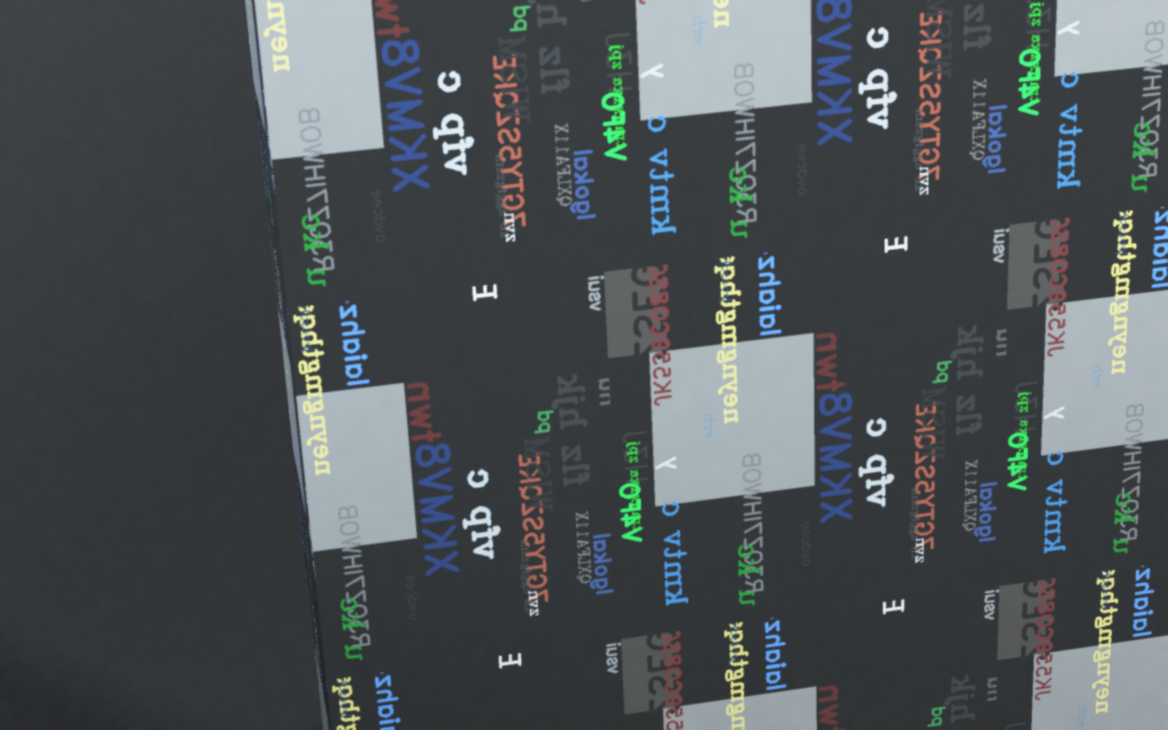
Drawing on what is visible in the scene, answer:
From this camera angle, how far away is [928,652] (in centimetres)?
52.4

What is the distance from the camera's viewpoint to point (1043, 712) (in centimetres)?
53.6

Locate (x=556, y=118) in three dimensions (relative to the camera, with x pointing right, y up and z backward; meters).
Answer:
(-0.005, 0.047, -0.459)

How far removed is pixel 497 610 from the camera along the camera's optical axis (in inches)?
19.66

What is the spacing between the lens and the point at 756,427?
494mm

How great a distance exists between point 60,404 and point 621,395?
9.18 inches

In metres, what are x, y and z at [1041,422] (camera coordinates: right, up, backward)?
(0.096, -0.012, -0.506)

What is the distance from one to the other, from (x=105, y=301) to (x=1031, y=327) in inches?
10.92

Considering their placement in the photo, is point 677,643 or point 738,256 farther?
point 677,643

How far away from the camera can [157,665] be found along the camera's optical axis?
27.91 inches

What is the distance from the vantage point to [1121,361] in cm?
50.4

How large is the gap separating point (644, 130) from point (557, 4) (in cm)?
3.1

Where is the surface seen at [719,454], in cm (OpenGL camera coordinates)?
(2.8, -1.8, -49.5)

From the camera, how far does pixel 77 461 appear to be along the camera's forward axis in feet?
2.201

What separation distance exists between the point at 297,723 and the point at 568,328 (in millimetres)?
308

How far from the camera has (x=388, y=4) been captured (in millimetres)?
444

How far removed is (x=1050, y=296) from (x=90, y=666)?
0.327m

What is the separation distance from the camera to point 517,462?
0.487 m
